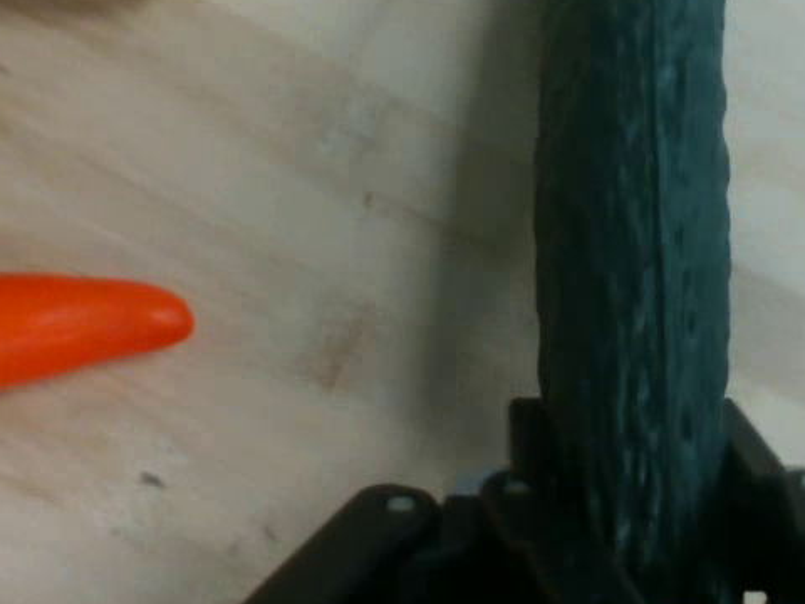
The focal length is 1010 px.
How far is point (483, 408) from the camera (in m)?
0.23
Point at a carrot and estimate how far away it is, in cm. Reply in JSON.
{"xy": [37, 331], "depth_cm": 20.7}
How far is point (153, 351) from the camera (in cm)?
22.4
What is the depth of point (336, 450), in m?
0.23
